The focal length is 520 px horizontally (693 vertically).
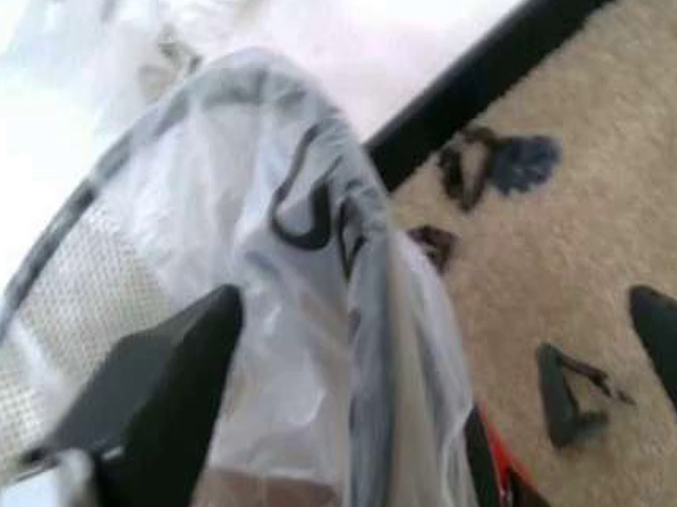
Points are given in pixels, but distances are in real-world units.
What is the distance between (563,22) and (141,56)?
0.339 metres

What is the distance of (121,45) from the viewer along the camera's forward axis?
0.310 meters

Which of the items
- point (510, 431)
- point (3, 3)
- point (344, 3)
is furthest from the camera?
point (344, 3)

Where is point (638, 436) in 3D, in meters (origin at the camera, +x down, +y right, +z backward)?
(0.085, 0.187, -0.298)

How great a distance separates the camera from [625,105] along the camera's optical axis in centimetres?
39.5

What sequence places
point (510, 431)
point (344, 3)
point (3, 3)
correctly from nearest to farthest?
point (3, 3) → point (510, 431) → point (344, 3)

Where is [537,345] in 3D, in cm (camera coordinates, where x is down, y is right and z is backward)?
(5.1, 14.7, -36.5)

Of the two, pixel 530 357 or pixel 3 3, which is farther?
pixel 530 357

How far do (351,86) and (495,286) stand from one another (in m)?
0.180

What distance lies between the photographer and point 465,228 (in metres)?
0.446

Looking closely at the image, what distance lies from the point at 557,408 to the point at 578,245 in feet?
0.325

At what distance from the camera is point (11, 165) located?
46.2 centimetres

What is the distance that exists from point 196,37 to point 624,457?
0.357 metres

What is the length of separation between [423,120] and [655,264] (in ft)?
0.725

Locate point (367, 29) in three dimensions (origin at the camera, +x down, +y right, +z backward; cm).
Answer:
(-13.7, 2.5, -42.9)

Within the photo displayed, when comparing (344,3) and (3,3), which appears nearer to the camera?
(3,3)

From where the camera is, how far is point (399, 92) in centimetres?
46.4

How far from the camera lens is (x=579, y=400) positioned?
13.01 inches

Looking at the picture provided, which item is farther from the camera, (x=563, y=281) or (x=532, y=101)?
(x=532, y=101)

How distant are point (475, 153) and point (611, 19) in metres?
0.143

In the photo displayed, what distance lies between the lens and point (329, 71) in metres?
0.447

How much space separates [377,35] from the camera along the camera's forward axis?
1.420 feet

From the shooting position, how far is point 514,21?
434 millimetres
